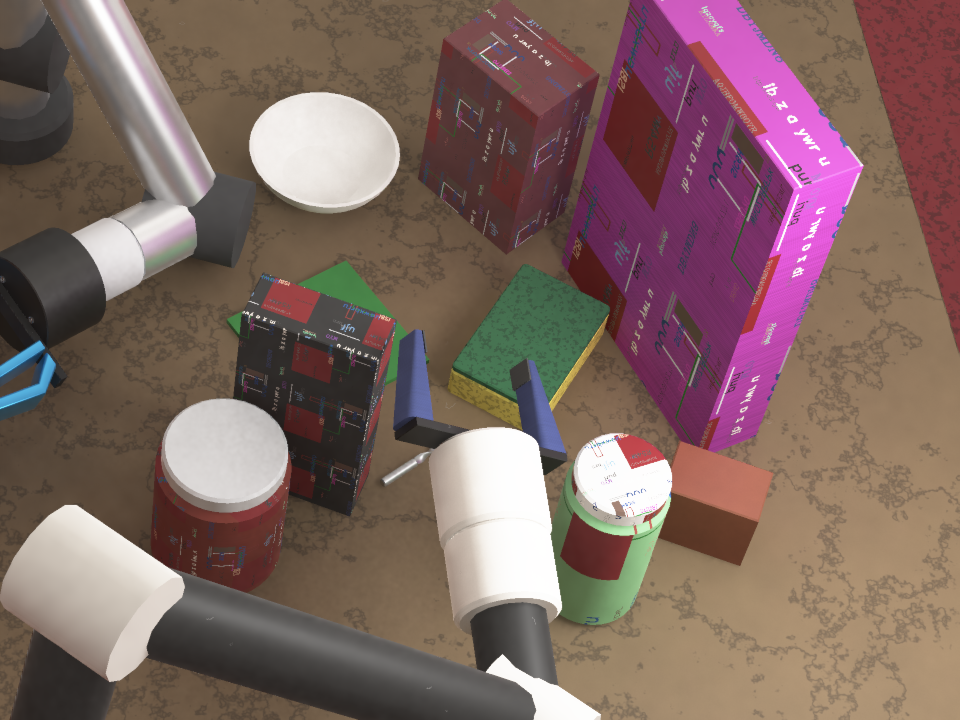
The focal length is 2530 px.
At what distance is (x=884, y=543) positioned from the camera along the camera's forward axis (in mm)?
1784

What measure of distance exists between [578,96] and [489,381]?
0.212 meters

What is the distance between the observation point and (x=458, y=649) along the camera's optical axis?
1686mm

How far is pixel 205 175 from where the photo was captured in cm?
178.4

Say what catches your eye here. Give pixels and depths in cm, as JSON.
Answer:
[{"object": "jar", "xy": [221, 493], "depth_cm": 159.0}]

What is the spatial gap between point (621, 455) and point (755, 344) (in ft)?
0.467

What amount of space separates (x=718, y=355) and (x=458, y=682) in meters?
0.391

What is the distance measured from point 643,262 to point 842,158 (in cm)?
23.0

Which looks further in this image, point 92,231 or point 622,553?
point 92,231

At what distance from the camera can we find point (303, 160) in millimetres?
1912

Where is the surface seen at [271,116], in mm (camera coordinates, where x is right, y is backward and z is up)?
(-156, -1899, 183)

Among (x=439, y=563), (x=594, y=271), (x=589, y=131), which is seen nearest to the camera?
(x=439, y=563)

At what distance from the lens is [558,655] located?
1.694 meters

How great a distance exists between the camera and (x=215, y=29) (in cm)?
198.3

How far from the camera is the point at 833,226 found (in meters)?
1.625

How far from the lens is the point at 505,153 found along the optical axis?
1818 mm

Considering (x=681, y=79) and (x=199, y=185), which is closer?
(x=681, y=79)

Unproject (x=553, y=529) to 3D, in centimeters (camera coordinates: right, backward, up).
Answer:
(4.8, -166.7, -11.2)
